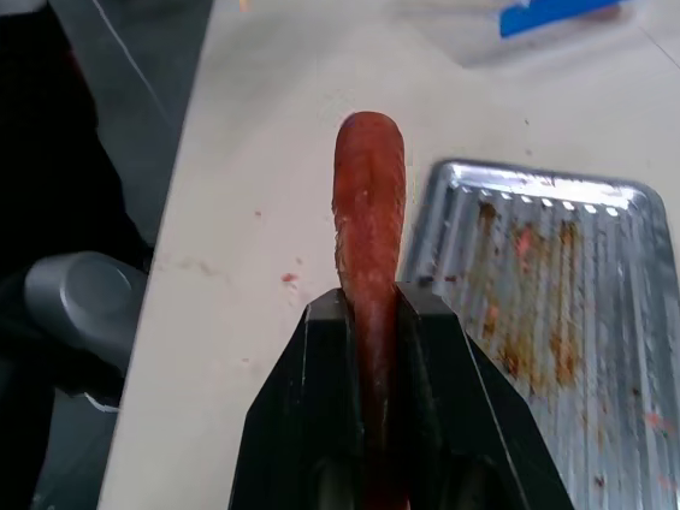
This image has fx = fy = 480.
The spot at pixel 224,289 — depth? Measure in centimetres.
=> 28.1 cm
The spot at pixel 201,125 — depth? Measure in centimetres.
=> 37.5 cm
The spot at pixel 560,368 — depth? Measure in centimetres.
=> 22.7 cm
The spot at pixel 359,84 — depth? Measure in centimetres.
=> 38.9 cm
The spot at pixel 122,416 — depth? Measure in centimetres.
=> 23.6 cm
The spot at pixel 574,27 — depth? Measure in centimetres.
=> 41.3 cm
